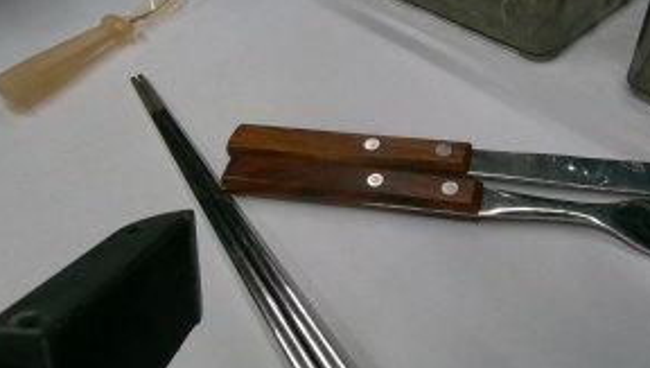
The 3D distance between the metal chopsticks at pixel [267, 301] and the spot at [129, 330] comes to 9.0 cm.
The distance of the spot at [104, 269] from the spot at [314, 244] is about 10.3 cm.
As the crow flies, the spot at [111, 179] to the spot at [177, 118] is 4.1 cm.
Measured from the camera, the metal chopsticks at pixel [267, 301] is 16.1 cm away.
